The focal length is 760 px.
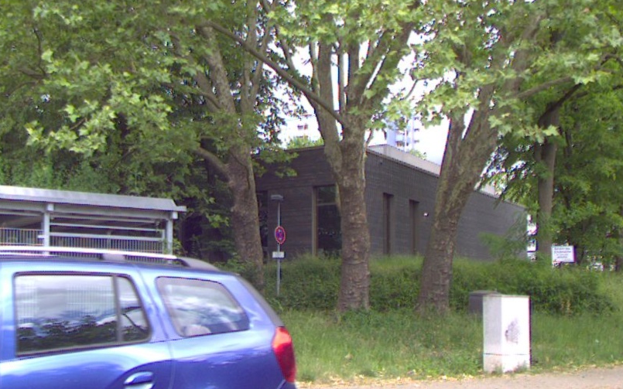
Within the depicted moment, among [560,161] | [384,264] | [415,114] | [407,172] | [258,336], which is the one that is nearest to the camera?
[258,336]

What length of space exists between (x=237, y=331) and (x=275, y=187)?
3045 cm

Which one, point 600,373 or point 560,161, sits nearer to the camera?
point 600,373

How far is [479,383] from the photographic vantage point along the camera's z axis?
987 centimetres

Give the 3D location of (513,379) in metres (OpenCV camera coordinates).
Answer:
(2.54, 2.32, 10.46)

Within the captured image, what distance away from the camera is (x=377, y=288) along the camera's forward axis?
2678 centimetres

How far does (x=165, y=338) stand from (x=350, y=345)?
26.2 feet

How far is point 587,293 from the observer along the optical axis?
2573 centimetres

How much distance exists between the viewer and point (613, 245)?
39953mm

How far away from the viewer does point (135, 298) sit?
13.5 feet

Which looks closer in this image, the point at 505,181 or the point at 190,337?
the point at 190,337

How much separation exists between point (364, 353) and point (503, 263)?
21.3m

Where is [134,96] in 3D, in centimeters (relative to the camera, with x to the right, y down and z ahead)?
(-247, -134, 1057)

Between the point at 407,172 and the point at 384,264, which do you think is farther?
the point at 407,172

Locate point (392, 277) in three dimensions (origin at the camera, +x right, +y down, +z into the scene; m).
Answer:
(2.71, 2.78, 27.49)

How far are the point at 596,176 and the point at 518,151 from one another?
12.6ft

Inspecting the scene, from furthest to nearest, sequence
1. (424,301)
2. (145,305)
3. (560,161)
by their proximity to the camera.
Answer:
(560,161) > (424,301) > (145,305)

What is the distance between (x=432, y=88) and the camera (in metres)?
9.84

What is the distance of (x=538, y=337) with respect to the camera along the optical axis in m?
14.9

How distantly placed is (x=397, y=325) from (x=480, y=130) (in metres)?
5.86

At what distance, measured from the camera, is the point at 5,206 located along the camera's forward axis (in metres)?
11.5

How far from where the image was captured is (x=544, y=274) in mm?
26097

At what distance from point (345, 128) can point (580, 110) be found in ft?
68.7
